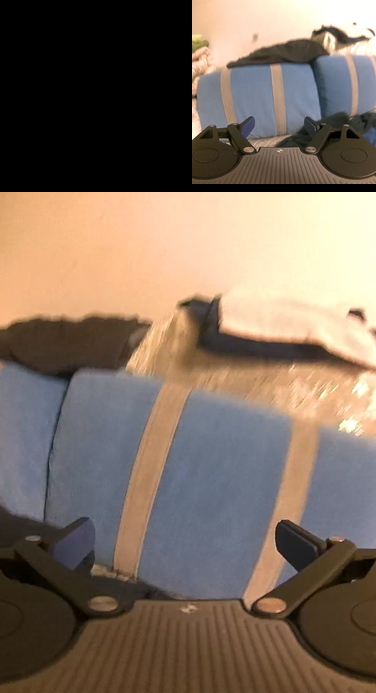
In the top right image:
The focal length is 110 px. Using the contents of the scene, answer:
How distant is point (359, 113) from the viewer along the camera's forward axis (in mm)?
479

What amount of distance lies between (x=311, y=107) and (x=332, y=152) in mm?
399

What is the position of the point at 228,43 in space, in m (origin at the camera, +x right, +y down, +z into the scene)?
(-0.391, -0.351, 0.618)

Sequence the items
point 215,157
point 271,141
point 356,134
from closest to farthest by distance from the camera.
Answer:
point 215,157 → point 356,134 → point 271,141

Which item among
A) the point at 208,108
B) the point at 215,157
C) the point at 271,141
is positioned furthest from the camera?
the point at 271,141

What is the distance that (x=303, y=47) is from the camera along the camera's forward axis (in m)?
0.493

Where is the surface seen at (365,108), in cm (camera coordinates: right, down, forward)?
(47.9, 9.2, 47.3)

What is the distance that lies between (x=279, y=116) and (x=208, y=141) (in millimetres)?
368

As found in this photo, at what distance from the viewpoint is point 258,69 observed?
1.333ft

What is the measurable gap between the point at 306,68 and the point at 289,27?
1.257 feet

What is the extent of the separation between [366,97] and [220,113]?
0.730 m

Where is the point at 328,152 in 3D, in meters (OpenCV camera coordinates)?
(0.029, 0.039, 0.054)

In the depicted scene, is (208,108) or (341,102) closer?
(208,108)

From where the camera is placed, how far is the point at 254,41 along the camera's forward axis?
2.099 ft

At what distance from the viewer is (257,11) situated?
54.9 cm

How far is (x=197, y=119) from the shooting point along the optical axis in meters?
0.322

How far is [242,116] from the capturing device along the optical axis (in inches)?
15.22

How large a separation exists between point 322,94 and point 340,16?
706 millimetres

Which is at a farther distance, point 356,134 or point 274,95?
point 274,95

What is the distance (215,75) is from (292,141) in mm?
431

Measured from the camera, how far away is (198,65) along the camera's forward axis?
0.395 m

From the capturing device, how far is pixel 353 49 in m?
0.523
